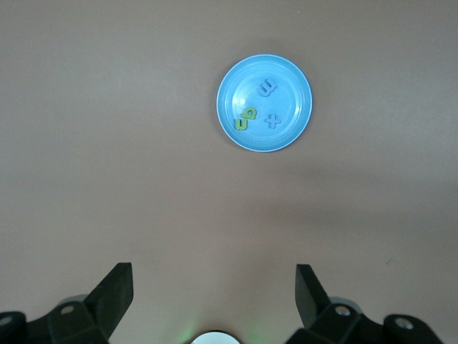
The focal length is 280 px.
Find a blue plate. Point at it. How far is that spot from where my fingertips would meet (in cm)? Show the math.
Where the fingertips would meet: at (213, 280), depth ≈ 16.4 cm
Blue plate: at (293, 79), depth ≈ 57.7 cm
Forward = object depth - fingertip depth = 57.7 - 16.4 = 41.3 cm
Right of the fingertips ≈ 14.1 cm
Down from the fingertips ≈ -26.2 cm
Distance = √(forward² + right² + down²) = √(41.3² + 14.1² + (-26.2)²) = 50.9 cm
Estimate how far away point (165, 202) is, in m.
0.650
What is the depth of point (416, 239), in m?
0.646
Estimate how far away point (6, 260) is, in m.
0.691
